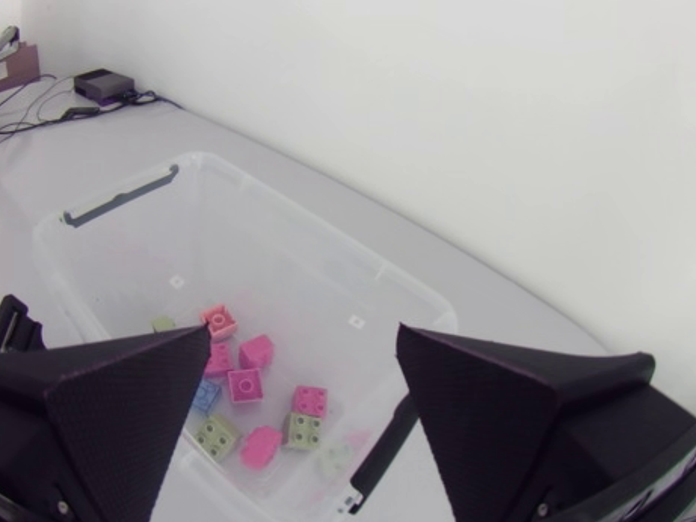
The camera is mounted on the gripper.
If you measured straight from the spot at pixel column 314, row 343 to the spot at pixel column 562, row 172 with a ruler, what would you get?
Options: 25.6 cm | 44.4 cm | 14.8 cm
44.4 cm
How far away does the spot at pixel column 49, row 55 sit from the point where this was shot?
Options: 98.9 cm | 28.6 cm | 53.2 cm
98.9 cm
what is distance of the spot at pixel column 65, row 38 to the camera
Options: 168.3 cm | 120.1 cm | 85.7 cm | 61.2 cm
85.7 cm
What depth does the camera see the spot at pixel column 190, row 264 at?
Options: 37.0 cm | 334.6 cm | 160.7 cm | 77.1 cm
37.0 cm
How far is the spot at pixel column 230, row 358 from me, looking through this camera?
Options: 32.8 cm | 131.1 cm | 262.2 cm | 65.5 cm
32.8 cm
